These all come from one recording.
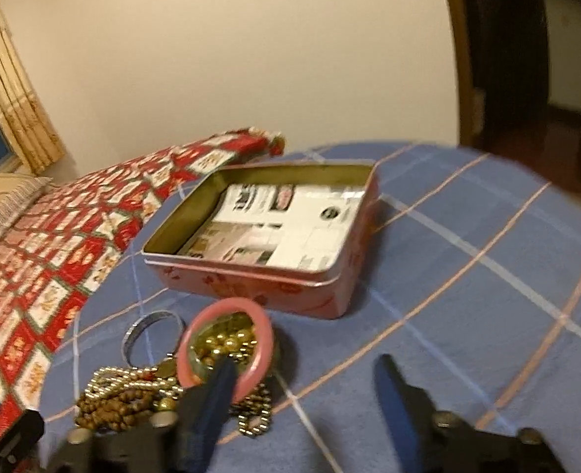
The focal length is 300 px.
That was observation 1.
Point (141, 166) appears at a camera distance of 69.0 centimetres.
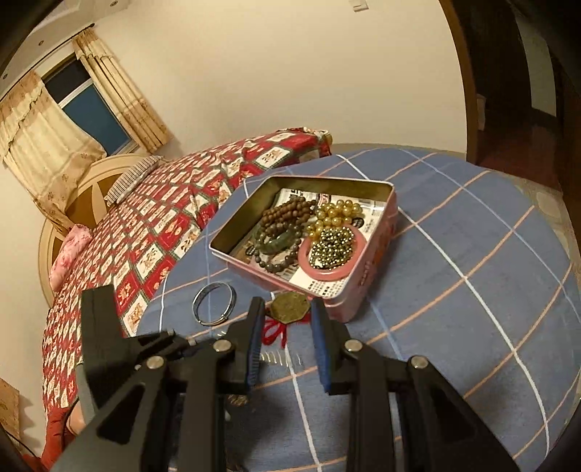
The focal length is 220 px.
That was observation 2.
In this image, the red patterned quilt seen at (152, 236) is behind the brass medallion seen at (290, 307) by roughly 38.5 centimetres.
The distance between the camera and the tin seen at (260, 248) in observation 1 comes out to 29.3 centimetres.
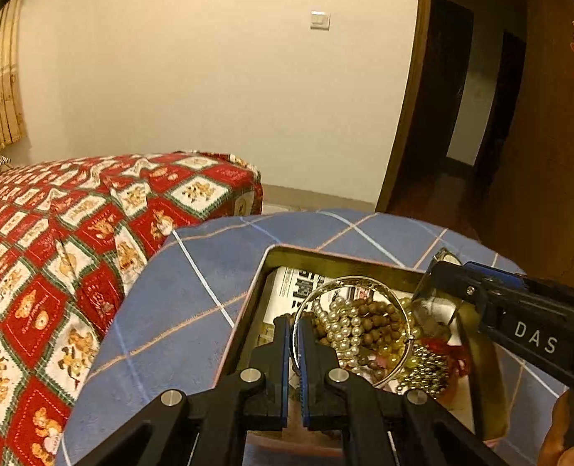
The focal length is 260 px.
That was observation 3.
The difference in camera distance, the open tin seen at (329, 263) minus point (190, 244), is -3.7 centimetres.
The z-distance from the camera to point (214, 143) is 135.7 centimetres.
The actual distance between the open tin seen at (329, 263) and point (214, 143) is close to 134.2 centimetres.
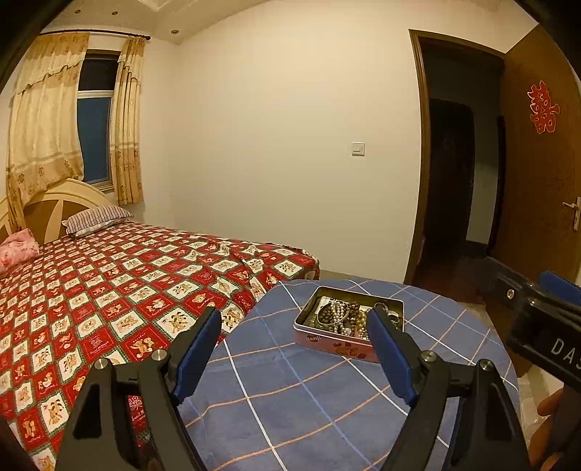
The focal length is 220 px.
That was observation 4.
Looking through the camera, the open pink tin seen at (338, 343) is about 35.3 centimetres away.
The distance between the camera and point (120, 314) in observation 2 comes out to 36.6 centimetres.
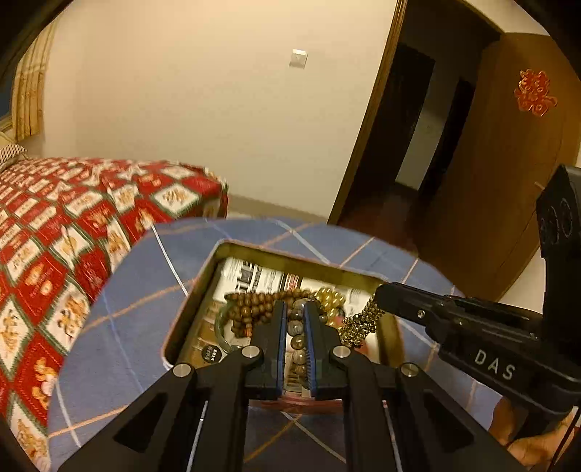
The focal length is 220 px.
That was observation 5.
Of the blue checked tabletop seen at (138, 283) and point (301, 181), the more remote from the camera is point (301, 181).
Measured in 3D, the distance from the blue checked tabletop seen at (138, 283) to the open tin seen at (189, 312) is 8.2 centimetres.
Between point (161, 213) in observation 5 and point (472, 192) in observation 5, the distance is 157.8 centimetres.
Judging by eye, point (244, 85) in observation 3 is 113.7 centimetres from the camera.
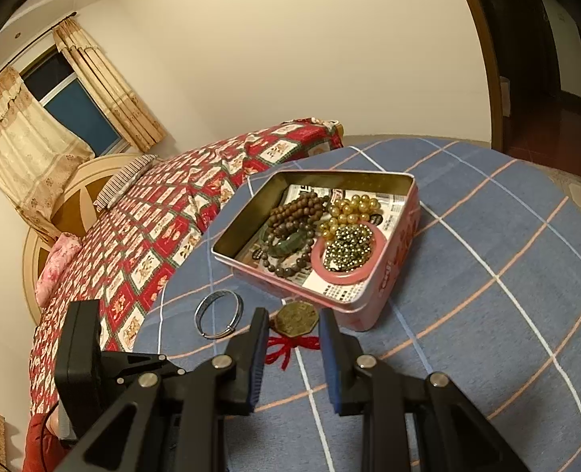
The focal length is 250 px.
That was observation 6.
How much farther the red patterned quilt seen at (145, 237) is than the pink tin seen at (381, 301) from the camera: 37.2 centimetres.
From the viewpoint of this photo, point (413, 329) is 16.3 centimetres away.
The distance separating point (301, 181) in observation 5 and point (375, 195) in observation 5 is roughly 143.8 centimetres.
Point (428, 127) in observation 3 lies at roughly 240.2 centimetres from the camera.
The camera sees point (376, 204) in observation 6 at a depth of 25.4 centimetres.
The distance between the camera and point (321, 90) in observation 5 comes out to 98.9 centimetres.
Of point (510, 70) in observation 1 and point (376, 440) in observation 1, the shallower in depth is point (376, 440) in observation 1.
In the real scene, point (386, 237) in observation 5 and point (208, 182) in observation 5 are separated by 157.7 centimetres, point to point.
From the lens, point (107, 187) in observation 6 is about 145.7 centimetres away.
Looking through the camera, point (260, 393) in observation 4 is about 27.8 centimetres away.
